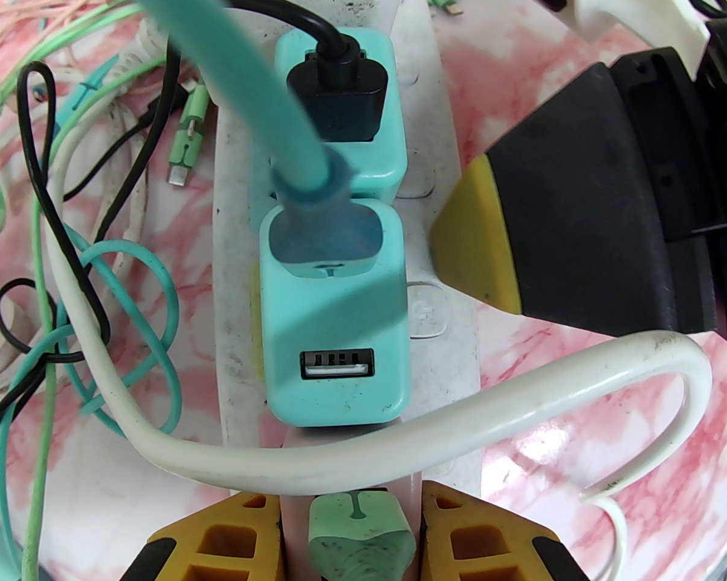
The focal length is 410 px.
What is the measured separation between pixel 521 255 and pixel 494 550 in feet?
0.200

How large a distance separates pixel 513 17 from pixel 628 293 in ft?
0.606

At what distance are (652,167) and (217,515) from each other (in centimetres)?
11.4

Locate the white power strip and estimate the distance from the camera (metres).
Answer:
(235, 288), 0.111 metres

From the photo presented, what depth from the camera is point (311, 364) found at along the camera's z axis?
68 millimetres

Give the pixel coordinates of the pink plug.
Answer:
[294, 530]

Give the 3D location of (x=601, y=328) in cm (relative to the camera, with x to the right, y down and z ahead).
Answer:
(4.8, 0.7, 7.1)

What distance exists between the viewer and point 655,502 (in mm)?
154

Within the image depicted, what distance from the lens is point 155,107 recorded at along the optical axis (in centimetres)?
13.9

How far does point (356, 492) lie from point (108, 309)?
122mm

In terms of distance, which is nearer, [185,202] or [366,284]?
[366,284]

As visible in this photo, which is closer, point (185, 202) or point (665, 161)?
point (665, 161)

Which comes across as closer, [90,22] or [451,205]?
[451,205]

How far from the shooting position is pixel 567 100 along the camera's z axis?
7.0cm

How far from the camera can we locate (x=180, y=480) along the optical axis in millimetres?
130

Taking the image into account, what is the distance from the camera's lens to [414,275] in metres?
0.117

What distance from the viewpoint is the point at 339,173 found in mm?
35

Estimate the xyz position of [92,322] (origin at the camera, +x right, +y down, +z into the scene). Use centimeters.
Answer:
(-7.0, 0.8, 8.9)

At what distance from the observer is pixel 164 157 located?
14.3cm
